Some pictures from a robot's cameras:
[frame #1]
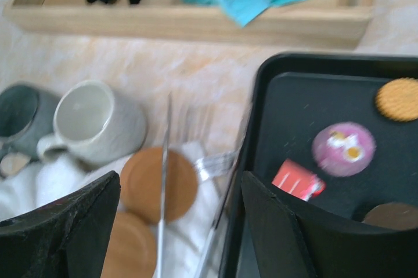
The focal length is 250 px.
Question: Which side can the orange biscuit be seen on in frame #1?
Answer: Right

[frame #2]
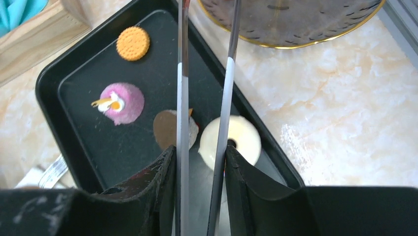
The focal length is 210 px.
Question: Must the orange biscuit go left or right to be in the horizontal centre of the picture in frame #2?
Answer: Right

